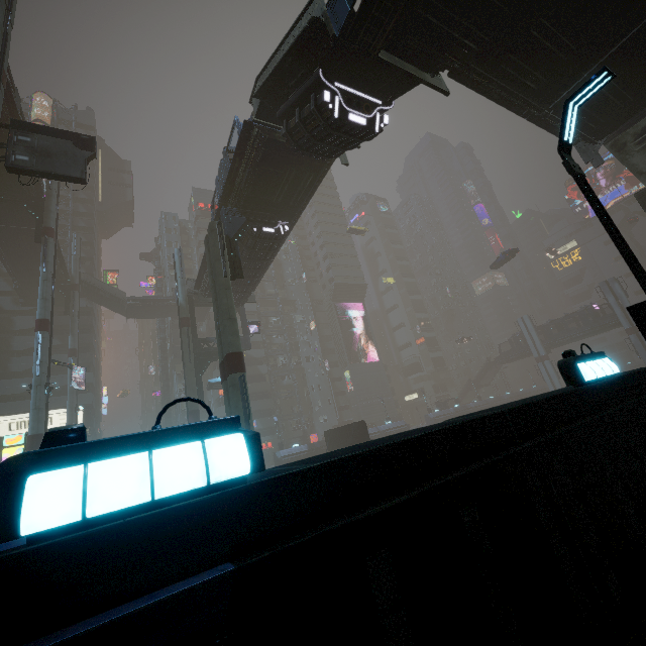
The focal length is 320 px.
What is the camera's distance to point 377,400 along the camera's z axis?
67.5m

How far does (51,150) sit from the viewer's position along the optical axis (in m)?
17.3

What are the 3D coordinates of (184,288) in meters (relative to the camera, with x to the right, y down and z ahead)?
(-14.05, -3.52, 32.69)

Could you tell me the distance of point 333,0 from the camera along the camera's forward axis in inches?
399

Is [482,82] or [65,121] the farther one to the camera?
[65,121]

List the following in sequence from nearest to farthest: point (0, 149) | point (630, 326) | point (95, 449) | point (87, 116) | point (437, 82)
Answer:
point (95, 449)
point (437, 82)
point (0, 149)
point (630, 326)
point (87, 116)

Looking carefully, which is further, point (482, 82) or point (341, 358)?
point (341, 358)

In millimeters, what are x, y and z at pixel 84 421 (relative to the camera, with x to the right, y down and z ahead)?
(-32242, 13292, 43625)

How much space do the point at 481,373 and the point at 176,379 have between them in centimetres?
6199

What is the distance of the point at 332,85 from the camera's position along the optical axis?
12422mm

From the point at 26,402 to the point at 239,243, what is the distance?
4108 centimetres

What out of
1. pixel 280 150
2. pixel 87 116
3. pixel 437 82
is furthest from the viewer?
pixel 87 116

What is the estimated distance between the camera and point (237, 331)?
656 inches

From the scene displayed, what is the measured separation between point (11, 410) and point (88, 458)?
184ft

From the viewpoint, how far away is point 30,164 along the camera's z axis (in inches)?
650

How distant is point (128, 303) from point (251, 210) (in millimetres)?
34761

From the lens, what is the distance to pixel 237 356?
16016 mm

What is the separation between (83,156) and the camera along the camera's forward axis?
18.0 meters

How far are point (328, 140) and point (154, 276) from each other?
167 ft

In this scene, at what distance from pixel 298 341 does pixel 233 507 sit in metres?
64.6

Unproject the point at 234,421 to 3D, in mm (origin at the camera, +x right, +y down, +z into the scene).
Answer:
(-576, 642, 2107)

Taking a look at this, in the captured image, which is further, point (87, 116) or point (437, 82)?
point (87, 116)

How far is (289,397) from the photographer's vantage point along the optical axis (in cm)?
6206
